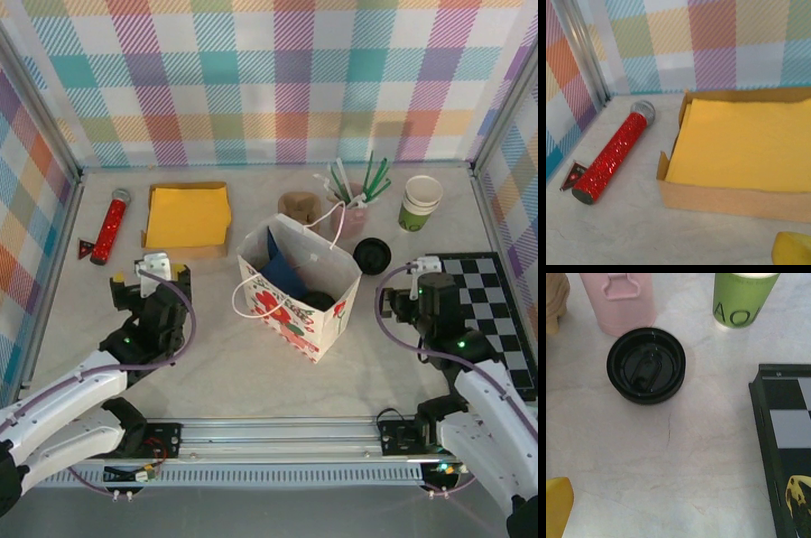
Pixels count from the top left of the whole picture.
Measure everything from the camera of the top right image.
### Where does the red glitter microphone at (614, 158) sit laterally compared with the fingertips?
50 millimeters left or so.

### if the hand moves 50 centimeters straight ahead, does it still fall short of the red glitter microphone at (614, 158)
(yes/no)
no

